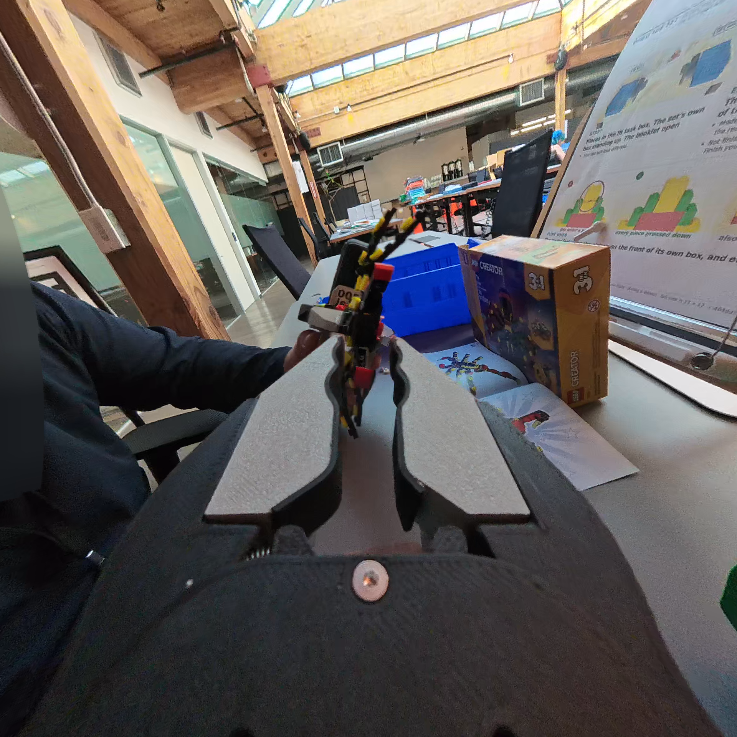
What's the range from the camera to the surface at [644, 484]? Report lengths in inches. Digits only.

8.4

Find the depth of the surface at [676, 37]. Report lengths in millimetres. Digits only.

269

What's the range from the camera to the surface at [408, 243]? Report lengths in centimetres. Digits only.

175.6

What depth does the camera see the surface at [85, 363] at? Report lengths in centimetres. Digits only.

36.3

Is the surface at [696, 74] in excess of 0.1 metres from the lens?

yep

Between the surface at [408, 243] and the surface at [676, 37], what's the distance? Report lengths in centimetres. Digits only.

154.7

